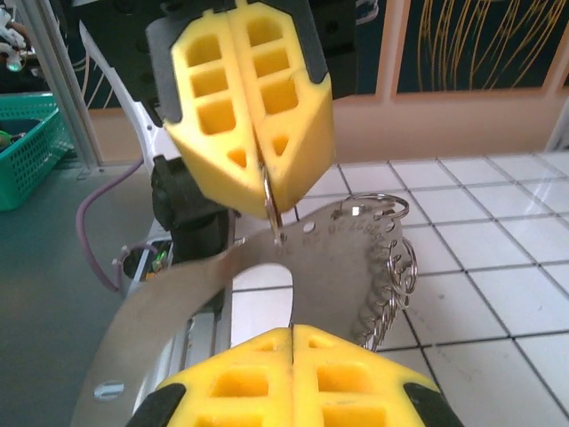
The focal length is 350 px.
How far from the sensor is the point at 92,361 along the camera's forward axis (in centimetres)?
36.3

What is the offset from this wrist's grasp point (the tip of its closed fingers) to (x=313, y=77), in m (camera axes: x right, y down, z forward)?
(0.006, -0.074, 0.007)

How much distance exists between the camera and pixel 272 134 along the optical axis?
0.098 metres

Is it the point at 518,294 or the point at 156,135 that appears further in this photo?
the point at 518,294

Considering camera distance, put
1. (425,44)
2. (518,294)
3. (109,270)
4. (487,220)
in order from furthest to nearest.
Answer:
1. (425,44)
2. (487,220)
3. (109,270)
4. (518,294)

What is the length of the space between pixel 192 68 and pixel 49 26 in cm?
63.8

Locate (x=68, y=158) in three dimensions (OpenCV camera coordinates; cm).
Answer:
(-46.0, -12.4, 74.1)

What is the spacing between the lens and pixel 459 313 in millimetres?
396

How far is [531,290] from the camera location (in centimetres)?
42.0

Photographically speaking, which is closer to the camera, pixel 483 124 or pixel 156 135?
pixel 156 135

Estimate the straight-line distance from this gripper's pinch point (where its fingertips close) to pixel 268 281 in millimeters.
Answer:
354

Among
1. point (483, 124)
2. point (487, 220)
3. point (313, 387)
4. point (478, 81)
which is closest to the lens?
point (313, 387)

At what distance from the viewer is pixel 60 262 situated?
483mm

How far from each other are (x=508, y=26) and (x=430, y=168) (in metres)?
0.293

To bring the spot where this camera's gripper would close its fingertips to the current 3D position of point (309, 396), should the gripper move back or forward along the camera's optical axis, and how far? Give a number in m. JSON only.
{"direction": "back", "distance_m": 0.033}

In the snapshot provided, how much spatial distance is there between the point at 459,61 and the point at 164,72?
0.723 meters

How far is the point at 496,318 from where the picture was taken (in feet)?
1.277

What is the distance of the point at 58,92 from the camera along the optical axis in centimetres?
61.6

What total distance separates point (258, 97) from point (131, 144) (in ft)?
2.262

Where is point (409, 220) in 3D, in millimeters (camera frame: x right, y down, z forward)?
(193, 5, 542)

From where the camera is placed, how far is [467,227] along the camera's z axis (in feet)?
1.718

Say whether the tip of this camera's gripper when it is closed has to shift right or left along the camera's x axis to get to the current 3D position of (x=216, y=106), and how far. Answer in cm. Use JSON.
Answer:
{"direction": "left", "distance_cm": 2.2}

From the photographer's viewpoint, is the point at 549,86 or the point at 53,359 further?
the point at 549,86

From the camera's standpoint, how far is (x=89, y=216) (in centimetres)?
57.0

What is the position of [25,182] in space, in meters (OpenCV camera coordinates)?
(-0.445, -0.059, 0.598)

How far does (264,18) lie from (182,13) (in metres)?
0.027

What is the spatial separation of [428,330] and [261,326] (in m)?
0.182
